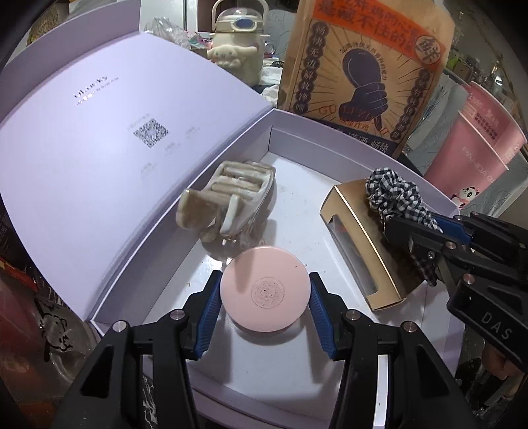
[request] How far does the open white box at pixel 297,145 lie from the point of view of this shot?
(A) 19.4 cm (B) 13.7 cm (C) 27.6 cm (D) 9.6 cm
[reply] A
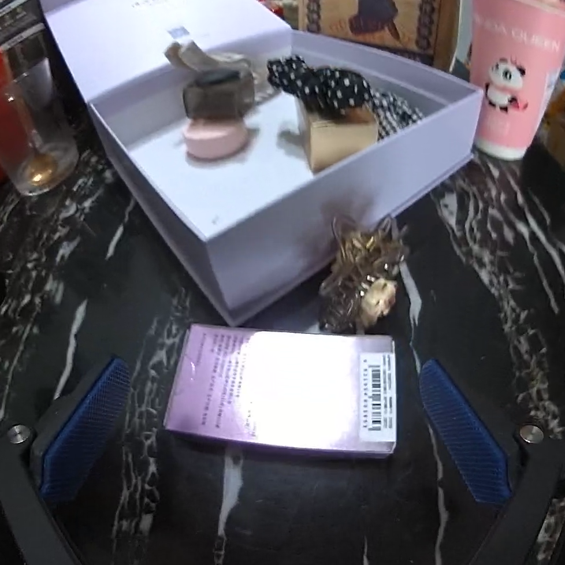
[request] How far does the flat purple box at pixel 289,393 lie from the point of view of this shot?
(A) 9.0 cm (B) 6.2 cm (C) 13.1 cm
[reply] C
